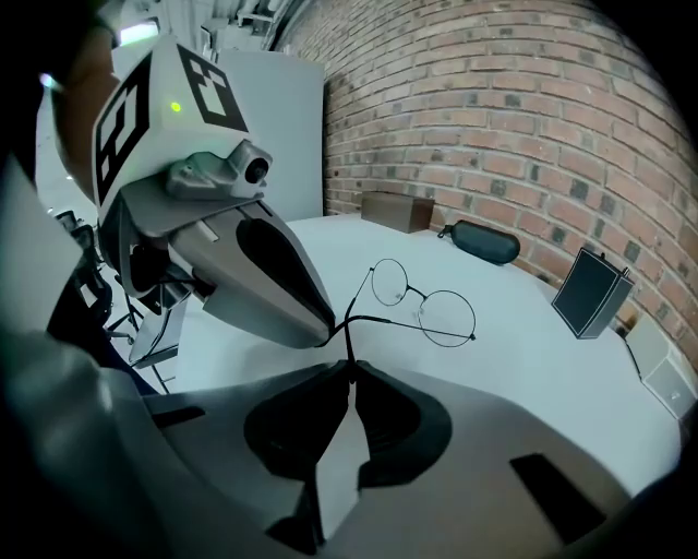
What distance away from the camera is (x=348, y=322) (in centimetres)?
17.3

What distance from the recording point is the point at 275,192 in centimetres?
65.3

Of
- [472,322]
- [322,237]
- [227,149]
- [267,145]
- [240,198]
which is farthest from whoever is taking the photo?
[267,145]

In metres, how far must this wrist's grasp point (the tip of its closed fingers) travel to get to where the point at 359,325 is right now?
0.069

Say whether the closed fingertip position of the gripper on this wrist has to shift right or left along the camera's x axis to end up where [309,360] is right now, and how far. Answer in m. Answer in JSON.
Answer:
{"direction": "left", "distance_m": 0.032}

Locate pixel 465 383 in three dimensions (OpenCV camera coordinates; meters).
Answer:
(0.093, 0.085, 0.108)

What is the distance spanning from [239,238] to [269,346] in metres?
0.107

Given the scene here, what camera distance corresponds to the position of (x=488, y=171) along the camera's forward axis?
298 mm

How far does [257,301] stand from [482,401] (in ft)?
0.594

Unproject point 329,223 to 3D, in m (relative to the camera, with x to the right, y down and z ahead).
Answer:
(-0.073, -0.185, 0.512)

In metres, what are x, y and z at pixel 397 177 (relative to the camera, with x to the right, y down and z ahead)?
(0.160, -0.366, 0.517)

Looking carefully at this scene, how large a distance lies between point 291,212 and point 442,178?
2.169 feet

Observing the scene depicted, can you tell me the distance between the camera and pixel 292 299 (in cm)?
10.9

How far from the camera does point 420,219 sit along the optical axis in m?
0.442

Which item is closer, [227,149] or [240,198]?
[227,149]

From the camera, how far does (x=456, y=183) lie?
37.7 centimetres

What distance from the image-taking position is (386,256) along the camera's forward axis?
0.315 metres

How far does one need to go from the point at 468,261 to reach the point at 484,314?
0.565ft

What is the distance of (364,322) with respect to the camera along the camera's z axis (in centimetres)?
17.8

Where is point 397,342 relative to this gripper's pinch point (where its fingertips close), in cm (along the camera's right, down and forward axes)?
(5.2, 0.9, 5.0)

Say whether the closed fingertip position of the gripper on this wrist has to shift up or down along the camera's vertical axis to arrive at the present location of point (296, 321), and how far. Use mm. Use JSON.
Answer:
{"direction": "up", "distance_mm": 26}

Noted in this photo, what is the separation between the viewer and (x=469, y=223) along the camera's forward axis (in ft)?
1.088

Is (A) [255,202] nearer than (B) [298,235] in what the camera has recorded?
Yes

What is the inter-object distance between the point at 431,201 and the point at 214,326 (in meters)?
0.571

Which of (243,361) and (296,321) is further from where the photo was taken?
(243,361)

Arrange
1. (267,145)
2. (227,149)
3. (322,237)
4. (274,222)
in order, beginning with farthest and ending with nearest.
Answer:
(267,145) → (322,237) → (274,222) → (227,149)

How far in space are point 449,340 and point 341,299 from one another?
135 mm
